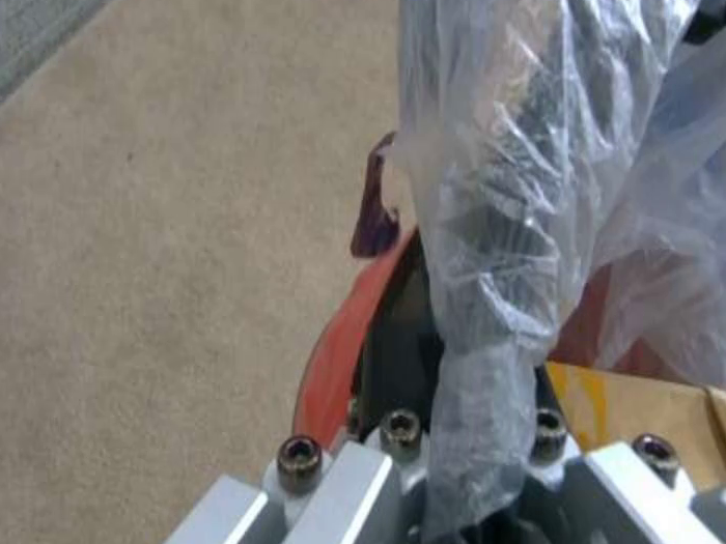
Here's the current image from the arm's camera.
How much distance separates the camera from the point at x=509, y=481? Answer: 8.7 cm
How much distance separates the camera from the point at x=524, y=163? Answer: 8.6 cm
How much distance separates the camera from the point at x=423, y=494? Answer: 9.2 cm
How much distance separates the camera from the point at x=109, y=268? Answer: 57.8 cm
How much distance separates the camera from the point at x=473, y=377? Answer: 8.8 cm
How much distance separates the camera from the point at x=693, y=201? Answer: 16.9 cm
